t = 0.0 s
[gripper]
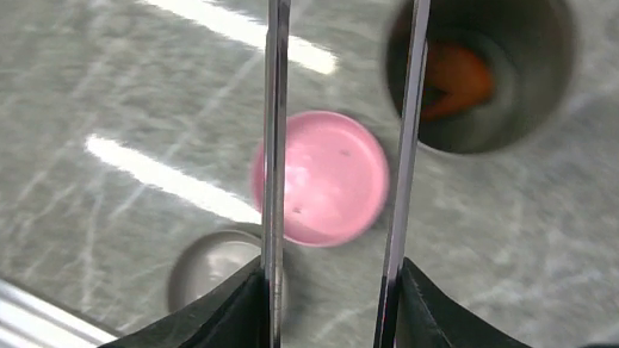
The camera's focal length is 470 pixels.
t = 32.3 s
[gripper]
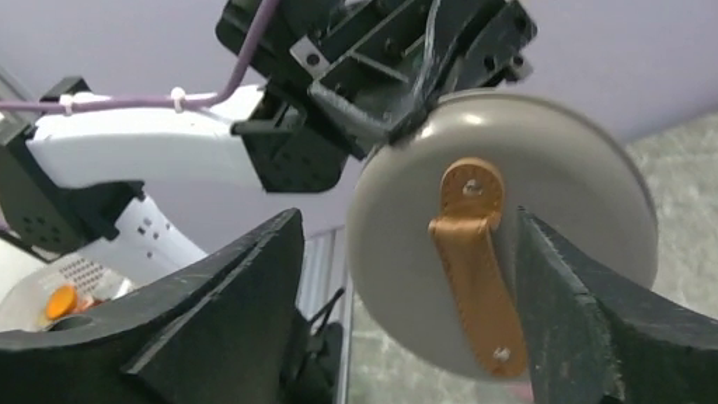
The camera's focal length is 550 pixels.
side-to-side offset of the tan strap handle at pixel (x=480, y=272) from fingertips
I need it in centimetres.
Right by 2.3 centimeters.
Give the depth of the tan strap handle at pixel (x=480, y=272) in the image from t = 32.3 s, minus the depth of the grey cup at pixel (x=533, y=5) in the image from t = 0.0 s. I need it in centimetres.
-8.2 centimeters.
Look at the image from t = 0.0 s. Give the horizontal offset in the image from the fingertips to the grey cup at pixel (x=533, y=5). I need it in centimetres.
Right by 10.5 centimeters.
